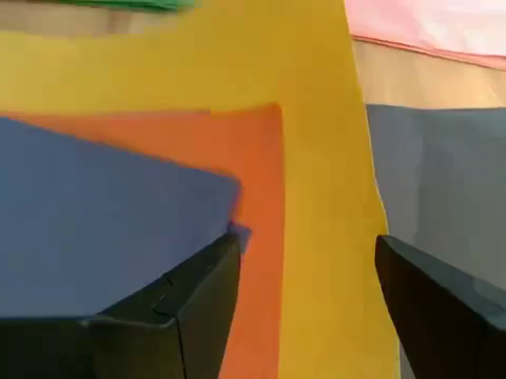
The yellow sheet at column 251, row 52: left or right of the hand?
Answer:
left
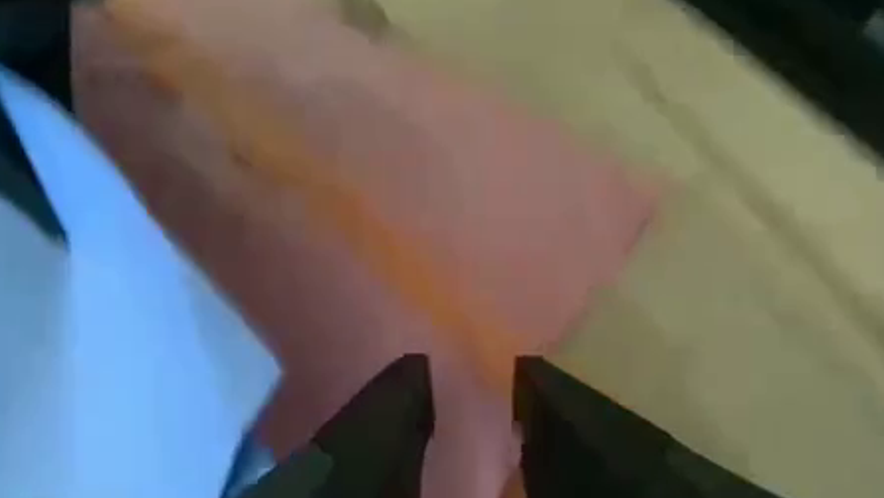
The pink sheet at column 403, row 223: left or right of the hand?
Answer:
left
